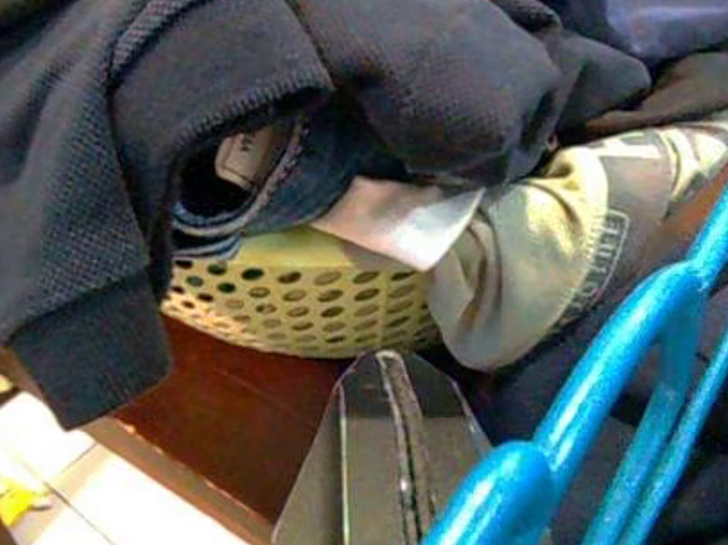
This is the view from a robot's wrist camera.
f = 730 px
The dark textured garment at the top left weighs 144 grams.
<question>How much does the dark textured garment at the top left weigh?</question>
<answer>The dark textured garment weighs 144 grams.</answer>
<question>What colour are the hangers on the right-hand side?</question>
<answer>Bright blue</answer>
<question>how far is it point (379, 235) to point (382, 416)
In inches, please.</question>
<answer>Approx. 3.7 inches</answer>
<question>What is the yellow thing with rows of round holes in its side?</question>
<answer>It is a perforated basket with clothes piled on it.</answer>
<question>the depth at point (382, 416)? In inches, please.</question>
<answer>Approx. 3.2 inches</answer>
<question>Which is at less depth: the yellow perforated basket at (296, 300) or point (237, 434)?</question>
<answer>The yellow perforated basket at (296, 300)</answer>
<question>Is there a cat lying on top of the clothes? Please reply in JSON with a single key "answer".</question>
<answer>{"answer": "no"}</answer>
